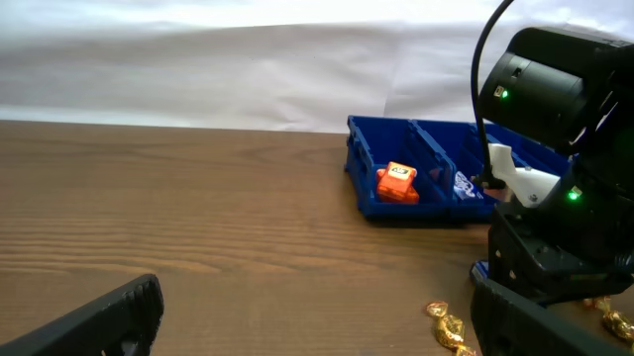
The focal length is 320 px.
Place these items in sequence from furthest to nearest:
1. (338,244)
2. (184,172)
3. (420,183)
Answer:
(184,172) > (420,183) > (338,244)

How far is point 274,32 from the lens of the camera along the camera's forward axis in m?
0.532

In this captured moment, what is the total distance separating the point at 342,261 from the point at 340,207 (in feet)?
0.322

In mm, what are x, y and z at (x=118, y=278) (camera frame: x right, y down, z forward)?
(-180, 94, 299)

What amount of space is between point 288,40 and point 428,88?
0.270 meters

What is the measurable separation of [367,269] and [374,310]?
0.049 meters

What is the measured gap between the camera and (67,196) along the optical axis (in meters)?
0.398

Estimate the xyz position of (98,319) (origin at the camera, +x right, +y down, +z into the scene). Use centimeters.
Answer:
(-4.9, 3.3, 7.4)

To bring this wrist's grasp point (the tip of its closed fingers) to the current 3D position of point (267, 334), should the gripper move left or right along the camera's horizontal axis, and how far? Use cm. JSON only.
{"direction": "left", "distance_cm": 3.5}

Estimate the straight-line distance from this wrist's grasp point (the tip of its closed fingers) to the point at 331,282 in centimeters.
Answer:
22.9

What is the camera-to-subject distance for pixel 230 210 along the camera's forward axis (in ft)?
1.319

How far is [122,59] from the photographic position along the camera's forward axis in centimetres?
54.4

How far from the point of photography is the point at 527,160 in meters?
0.500

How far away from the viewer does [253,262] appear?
0.329m

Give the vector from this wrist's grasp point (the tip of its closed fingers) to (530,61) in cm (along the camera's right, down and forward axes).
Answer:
(14.1, -11.1, 10.8)

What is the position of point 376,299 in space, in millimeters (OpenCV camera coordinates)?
(63, 114, 302)

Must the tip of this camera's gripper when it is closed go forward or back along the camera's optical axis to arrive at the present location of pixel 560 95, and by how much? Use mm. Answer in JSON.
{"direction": "forward", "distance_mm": 96}

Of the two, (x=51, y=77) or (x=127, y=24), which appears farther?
(x=51, y=77)

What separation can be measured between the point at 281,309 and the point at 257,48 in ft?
1.411

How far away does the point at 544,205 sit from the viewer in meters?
0.242

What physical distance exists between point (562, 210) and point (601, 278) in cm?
5.2

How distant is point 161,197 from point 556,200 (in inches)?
16.23

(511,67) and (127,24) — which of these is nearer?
(511,67)

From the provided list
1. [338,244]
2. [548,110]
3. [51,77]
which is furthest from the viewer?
[51,77]

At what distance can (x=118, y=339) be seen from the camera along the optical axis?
0.271 feet

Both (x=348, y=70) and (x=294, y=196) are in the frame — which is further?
(x=348, y=70)

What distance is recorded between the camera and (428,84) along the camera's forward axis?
591 millimetres
